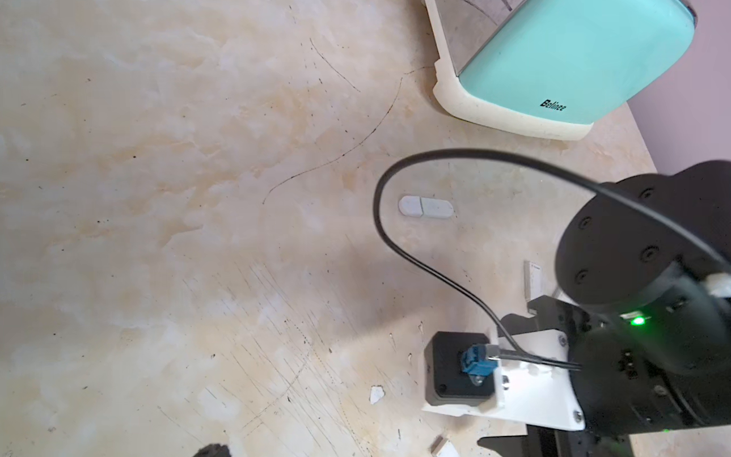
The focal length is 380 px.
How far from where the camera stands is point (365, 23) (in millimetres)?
417

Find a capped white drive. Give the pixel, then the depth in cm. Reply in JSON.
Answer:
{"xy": [426, 207], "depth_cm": 35.8}

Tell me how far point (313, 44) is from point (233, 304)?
23.9 centimetres

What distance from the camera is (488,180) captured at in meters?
0.422

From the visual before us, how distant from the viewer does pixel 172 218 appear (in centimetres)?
26.3

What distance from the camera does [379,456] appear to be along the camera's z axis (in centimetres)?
26.4

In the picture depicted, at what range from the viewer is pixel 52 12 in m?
0.278

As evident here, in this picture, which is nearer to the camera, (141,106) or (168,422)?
(168,422)

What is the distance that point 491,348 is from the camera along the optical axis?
192 mm

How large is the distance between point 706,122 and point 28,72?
0.888m

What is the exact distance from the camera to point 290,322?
0.272 m

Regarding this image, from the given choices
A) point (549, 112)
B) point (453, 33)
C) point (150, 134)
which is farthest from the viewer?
point (549, 112)

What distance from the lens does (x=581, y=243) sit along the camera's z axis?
158 millimetres

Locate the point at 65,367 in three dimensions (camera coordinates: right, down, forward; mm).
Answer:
(-155, 69, 214)

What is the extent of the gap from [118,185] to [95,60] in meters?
0.084

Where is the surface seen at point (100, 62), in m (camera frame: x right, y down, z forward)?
(-0.173, -0.102, 0.280)

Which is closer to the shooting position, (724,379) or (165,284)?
(724,379)

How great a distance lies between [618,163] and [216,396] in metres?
0.648
